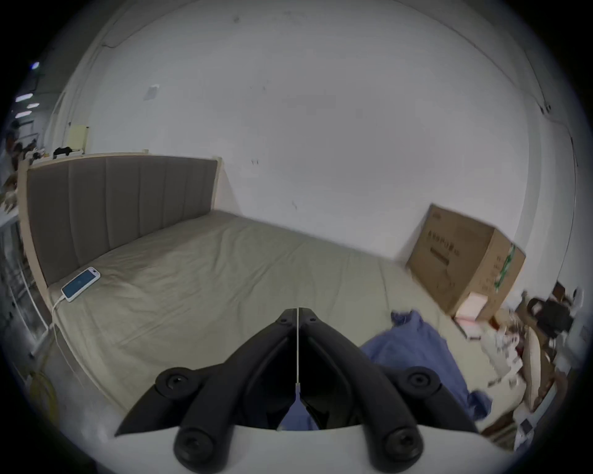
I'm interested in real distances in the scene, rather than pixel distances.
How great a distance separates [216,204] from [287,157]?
621mm

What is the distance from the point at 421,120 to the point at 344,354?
1.431 m

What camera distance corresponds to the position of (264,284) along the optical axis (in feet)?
1.861

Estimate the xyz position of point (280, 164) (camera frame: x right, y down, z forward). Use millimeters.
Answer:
(-105, -478, 1070)

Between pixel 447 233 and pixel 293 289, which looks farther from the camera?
pixel 447 233

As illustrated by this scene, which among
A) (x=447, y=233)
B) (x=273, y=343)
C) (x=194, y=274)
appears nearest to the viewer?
(x=273, y=343)

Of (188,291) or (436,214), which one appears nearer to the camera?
(188,291)

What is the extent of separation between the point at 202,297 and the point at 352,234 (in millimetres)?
991

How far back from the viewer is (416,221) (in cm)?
107.0

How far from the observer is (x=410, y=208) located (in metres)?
1.049

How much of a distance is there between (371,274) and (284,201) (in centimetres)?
70.3

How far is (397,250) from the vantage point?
1.153 meters

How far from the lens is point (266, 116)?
3.194ft

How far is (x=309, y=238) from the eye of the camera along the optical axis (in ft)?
3.662

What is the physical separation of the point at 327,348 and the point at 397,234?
4.153ft

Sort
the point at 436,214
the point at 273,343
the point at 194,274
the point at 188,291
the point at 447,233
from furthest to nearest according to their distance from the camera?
the point at 436,214
the point at 447,233
the point at 194,274
the point at 188,291
the point at 273,343

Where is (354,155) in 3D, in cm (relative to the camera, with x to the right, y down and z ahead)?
(36.5, -52.0, 99.6)

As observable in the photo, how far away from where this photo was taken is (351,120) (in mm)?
922

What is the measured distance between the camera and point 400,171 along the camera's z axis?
0.982 m

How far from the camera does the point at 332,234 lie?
117.7cm

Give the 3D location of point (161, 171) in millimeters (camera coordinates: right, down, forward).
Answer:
(-610, -299, 600)

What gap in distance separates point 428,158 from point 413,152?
5.07 inches
